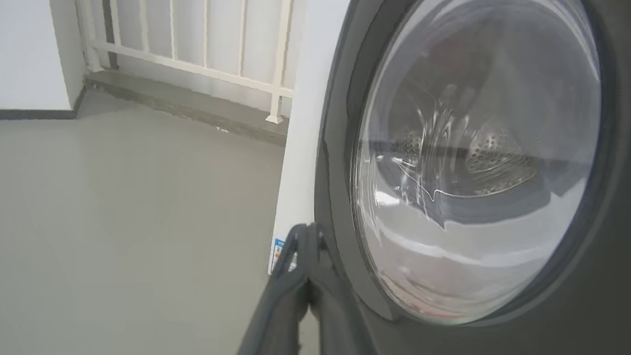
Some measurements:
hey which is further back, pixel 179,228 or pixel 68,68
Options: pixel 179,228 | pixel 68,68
pixel 68,68
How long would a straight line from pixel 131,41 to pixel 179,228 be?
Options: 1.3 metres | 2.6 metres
1.3 metres
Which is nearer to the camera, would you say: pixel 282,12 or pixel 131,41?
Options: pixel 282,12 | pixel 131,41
pixel 282,12
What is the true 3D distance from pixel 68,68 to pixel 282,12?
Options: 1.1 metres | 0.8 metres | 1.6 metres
1.1 metres
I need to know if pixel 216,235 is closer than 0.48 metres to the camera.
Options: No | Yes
No
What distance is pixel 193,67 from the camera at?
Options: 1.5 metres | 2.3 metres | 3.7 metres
1.5 metres
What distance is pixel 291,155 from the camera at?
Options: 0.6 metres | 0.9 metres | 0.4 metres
0.6 metres
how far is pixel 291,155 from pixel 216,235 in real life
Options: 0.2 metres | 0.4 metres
0.4 metres
